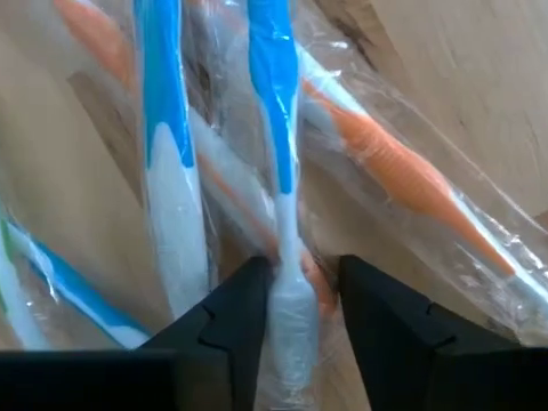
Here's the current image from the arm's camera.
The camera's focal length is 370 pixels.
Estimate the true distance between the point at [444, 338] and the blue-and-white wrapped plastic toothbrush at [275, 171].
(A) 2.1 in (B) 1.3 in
(A) 2.1 in
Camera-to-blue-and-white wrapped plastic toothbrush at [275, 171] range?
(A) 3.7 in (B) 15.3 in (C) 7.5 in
(A) 3.7 in
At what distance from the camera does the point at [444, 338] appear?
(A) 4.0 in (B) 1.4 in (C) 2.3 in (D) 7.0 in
(C) 2.3 in
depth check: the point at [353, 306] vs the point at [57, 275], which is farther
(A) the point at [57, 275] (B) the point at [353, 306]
(A) the point at [57, 275]
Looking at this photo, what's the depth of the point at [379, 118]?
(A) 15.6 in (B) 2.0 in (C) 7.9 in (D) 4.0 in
(D) 4.0 in
